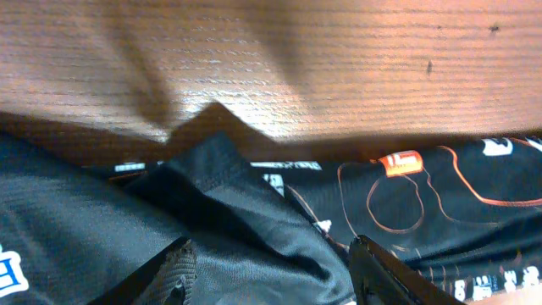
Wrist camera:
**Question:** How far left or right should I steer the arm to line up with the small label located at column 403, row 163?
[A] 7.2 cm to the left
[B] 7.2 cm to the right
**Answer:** B

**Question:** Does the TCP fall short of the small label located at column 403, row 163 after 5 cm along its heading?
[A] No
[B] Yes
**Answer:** B

